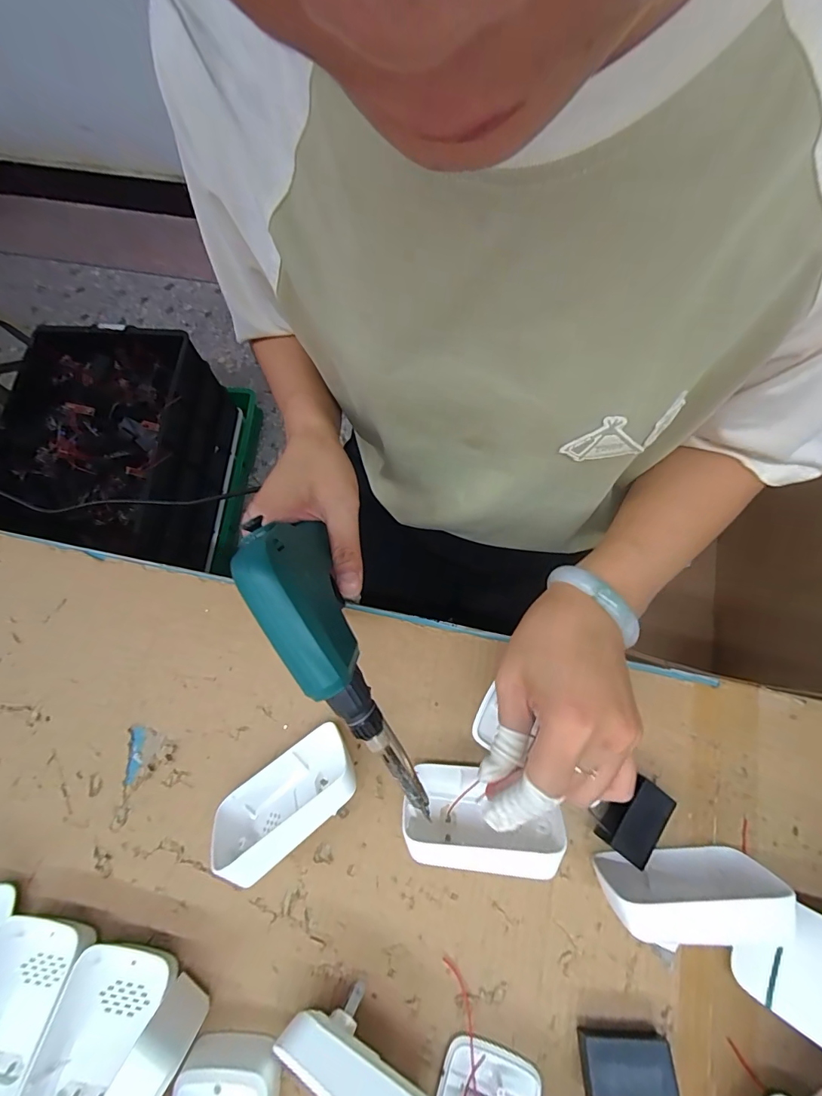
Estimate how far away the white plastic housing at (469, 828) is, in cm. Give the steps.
Endpoints: (402, 809), (566, 831)
Actual size ≈ 10.3 cm
Size in pixels = sqrt((566 - 402)^2 + (831 - 809)^2) = 165 px
Focal length ≈ 440 px
Depth = focal length * actual size / size in pixels = 440 * 10.3 / 165 = 27.5 cm
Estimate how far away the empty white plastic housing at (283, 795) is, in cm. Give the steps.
Endpoints: (210, 868), (347, 749)
Actual size ≈ 11.7 cm
Size in pixels = sqrt((347 - 210)^2 + (868 - 749)^2) = 181 px
Depth = focal length * actual size / size in pixels = 440 * 11.7 / 181 = 28.4 cm
